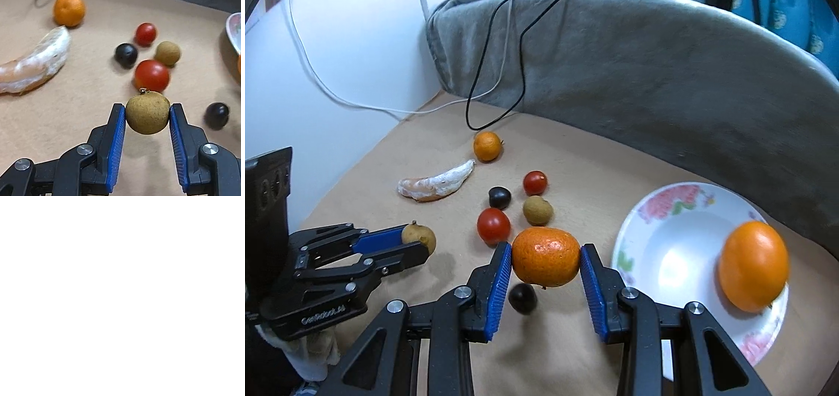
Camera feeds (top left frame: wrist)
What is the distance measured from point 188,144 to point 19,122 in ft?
0.412

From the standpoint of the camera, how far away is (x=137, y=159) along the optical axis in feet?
0.507

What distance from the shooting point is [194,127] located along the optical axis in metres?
0.097

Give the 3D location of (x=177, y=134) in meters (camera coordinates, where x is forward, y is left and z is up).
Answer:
(0.094, -0.026, -0.018)

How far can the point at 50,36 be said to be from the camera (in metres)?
0.189

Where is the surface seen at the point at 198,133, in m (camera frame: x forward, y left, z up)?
(0.093, -0.036, -0.018)

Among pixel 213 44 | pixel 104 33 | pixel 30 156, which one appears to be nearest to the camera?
pixel 30 156

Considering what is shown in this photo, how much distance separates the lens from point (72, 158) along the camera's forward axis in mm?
82

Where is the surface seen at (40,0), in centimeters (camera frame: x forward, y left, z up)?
(23.2, 10.5, 11.7)

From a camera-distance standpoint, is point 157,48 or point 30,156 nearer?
point 30,156

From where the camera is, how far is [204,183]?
0.069 metres

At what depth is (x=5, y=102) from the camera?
0.510 feet

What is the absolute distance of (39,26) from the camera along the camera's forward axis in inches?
8.22

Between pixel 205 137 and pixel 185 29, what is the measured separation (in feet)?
0.675

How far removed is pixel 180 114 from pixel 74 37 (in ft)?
0.487

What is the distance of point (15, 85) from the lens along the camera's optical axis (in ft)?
0.509

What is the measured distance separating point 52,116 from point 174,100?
0.110 meters

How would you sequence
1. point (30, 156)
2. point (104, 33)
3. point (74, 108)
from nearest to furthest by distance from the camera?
point (30, 156) → point (74, 108) → point (104, 33)

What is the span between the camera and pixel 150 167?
0.152m

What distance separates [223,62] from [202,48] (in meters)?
0.032

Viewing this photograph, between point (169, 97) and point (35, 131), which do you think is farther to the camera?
point (169, 97)

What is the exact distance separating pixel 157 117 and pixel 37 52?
0.373 ft

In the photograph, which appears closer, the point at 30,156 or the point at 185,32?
the point at 30,156
